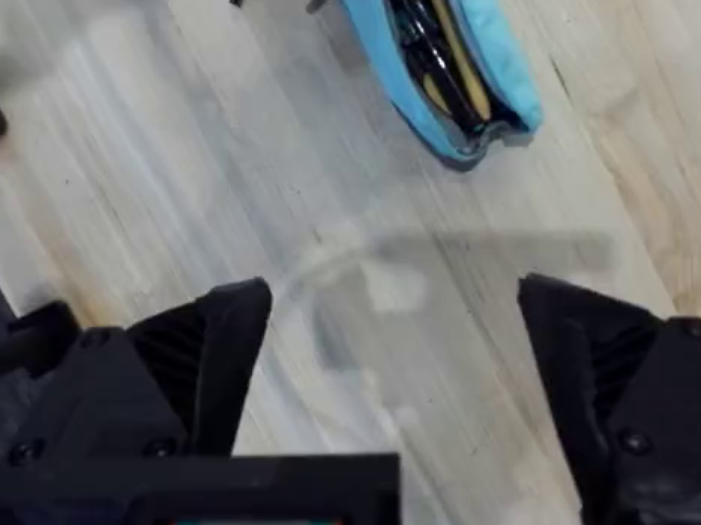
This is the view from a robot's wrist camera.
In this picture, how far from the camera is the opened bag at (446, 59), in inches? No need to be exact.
14 in
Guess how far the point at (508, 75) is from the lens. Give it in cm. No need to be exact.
31 cm
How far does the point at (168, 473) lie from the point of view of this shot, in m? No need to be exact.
0.10 m
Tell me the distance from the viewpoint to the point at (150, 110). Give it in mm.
418 mm
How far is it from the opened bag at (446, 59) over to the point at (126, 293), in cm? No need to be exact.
29 cm
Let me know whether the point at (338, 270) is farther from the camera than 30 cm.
yes
